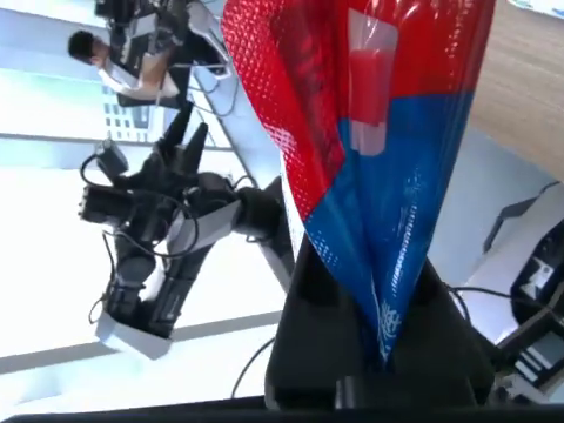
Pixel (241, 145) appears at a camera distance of 2.9 m.
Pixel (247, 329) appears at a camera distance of 2.1 m.
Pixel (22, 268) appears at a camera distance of 1.9 m.
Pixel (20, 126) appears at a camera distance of 2.8 m.
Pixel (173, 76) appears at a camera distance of 2.8 m.
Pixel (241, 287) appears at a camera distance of 2.3 m.
